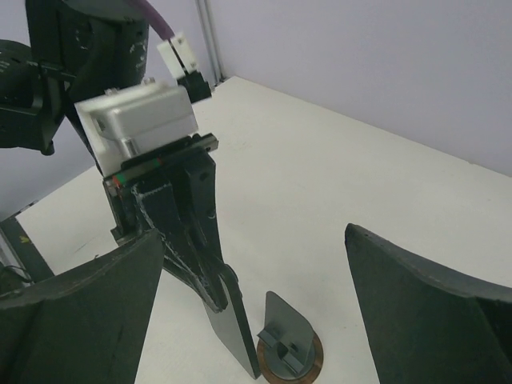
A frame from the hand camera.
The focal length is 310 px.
what's the side-to-side gap from the fingers to the phone at x=238, y=330
Use a full sentence.
Centering the tool tip on the phone at x=238, y=330 calls for a sideways translation of 0.014 m left.

Please say whether the stand at x=290, y=345 lies to the right of the robot's hand.
yes

What is the projected distance from the fingertips to the stand at x=290, y=345 along the approach direction? Use a full sentence.
The forward distance from the fingertips along the gripper's axis to the stand at x=290, y=345 is 0.020 m.

